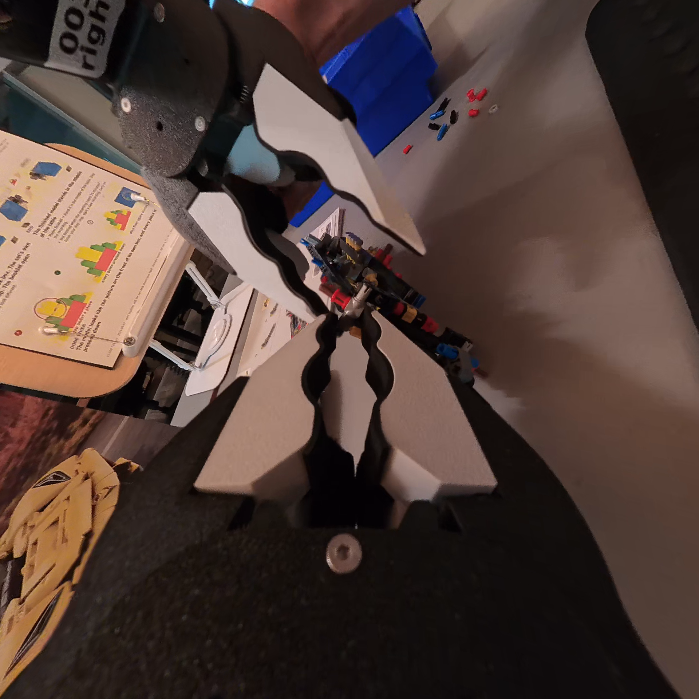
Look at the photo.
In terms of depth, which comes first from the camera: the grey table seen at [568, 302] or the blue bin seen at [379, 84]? That's the grey table.
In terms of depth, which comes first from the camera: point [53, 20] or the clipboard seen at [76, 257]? That's point [53, 20].
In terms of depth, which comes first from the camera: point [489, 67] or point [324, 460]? That's point [324, 460].
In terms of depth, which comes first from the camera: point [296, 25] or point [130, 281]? That's point [296, 25].
